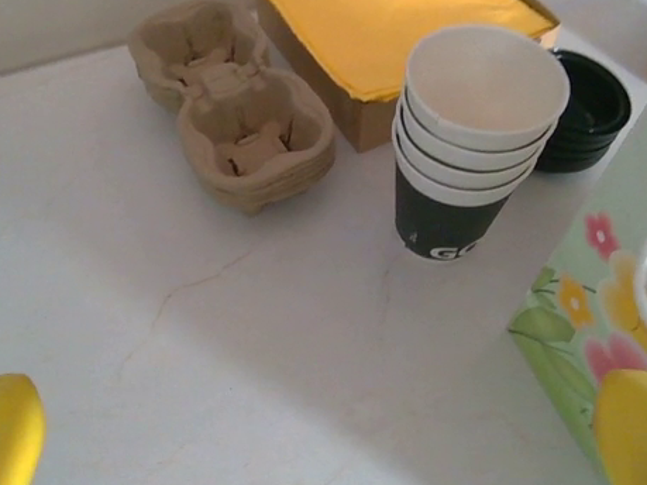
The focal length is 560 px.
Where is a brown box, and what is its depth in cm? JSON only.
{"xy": [364, 121], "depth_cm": 44.4}
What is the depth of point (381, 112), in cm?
44.0
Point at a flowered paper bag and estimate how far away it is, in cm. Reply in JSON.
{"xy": [580, 329], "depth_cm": 29.3}
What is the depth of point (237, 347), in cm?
37.8
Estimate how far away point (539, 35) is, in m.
0.47
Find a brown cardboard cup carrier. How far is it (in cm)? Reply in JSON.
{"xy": [254, 126], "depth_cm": 44.8}
